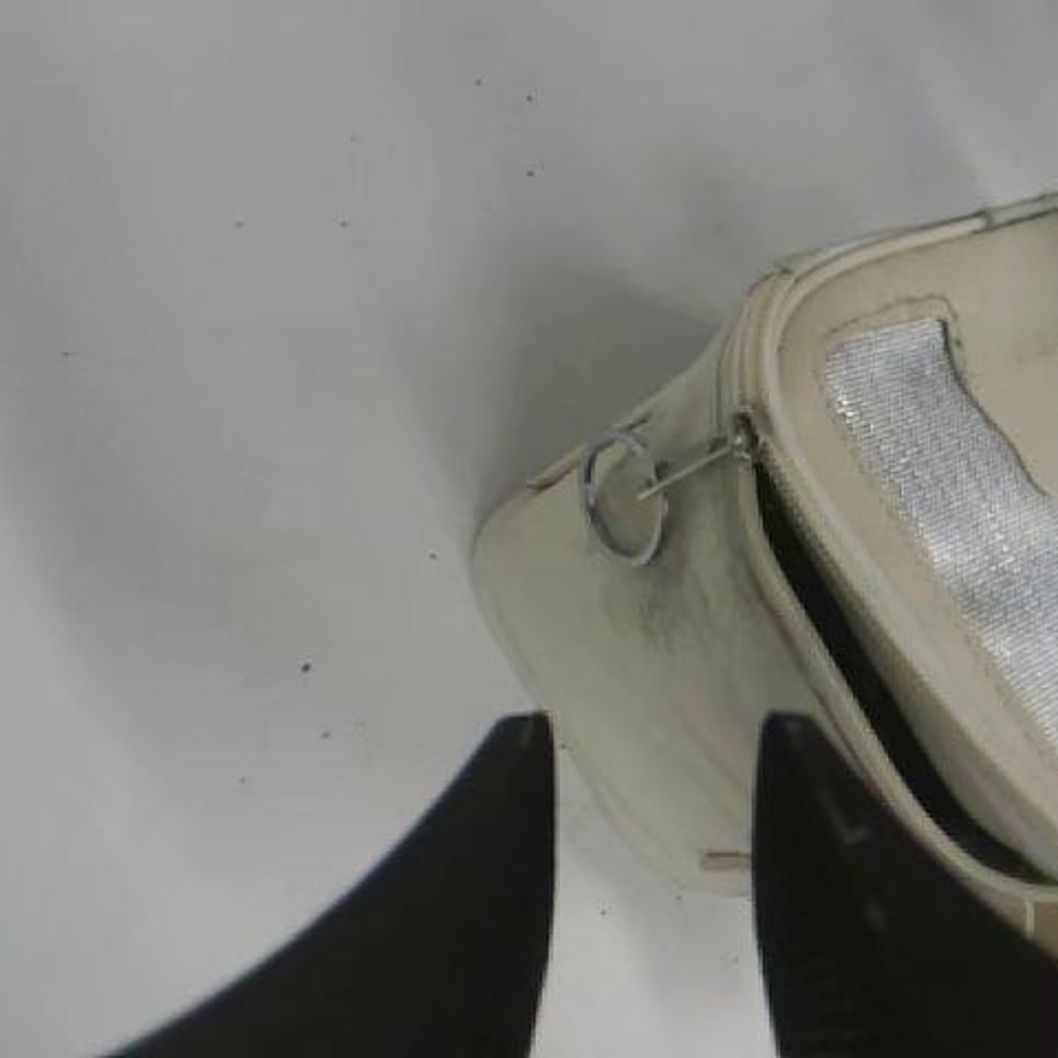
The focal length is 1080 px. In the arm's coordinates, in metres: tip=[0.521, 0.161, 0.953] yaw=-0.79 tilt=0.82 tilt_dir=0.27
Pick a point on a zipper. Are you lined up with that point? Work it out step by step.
Zipper: pixel (748, 439)
Going straight down, the gripper lands at: (306, 833)
Error right in the picture ≈ 0.046 m
Error up in the picture ≈ 0.070 m
Picture right, in the arm's axes = (cos(yaw), sin(yaw)) = (cos(-0.79), sin(-0.79)) = (0.704, -0.710)
Picture up, in the arm's axes = (-sin(yaw), cos(yaw)) = (0.710, 0.704)
Move = error right × picture right + error up × picture up = 0.046 × (0.704, -0.710) + 0.070 × (0.710, 0.704) = (0.082, 0.017) m
Goal = tip + move = (0.521, 0.161) + (0.082, 0.017) = (0.603, 0.178) m
Distance to move = √(0.082² + 0.017²) = 0.084 m
Lined up (within 0.02 m)? 0.084 ≥ 0.02, so no
